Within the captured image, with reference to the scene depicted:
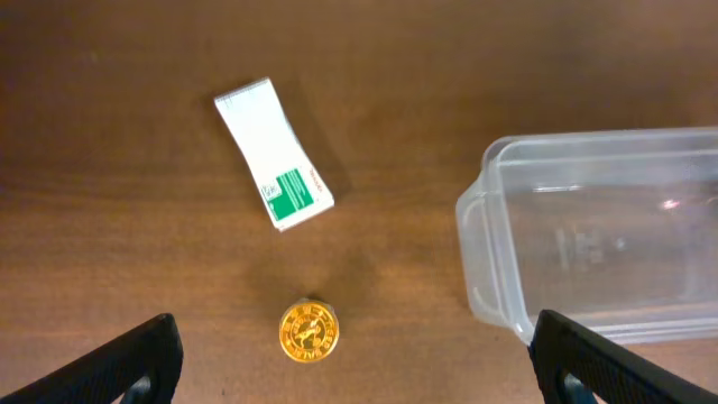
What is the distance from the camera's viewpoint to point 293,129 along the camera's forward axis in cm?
33.8

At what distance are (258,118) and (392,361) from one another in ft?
0.739

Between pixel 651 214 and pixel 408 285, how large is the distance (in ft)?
0.801

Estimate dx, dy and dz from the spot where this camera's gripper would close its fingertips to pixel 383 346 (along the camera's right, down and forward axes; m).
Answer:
(0.019, 0.081, 0.196)

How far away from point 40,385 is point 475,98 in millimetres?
371

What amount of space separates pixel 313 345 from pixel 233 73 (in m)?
0.261

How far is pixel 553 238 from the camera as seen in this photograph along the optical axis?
1.074ft

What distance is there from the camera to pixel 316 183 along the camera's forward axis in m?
0.293

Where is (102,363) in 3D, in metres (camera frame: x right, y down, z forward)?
(-0.049, 0.030, 0.068)

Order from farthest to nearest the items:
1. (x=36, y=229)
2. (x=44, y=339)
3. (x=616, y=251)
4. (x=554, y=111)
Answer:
(x=554, y=111) > (x=616, y=251) > (x=36, y=229) > (x=44, y=339)

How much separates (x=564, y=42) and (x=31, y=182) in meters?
0.531

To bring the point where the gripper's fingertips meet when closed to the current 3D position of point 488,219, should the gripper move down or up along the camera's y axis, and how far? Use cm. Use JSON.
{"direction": "up", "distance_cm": 2.3}

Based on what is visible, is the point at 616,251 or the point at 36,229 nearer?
the point at 36,229

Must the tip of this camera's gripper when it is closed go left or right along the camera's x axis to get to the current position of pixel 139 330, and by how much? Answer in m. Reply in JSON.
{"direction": "left", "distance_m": 0.049}

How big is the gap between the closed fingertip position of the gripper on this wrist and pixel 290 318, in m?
0.157

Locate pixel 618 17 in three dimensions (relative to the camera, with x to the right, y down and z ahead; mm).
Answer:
(292, -210, 408)

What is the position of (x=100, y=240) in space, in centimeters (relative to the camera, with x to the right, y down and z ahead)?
(-21.4, 3.1, 29.6)

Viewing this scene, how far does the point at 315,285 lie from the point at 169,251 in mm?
123

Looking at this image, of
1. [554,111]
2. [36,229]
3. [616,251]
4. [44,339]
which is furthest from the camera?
[554,111]

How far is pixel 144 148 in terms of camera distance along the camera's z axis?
321 millimetres

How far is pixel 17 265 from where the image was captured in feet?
0.940

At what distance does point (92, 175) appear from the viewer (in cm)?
31.1

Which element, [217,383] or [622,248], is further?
[622,248]

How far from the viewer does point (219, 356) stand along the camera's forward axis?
0.918ft

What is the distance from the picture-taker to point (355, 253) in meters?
0.310

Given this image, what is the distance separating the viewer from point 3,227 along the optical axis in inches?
11.56

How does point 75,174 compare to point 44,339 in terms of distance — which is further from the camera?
point 75,174
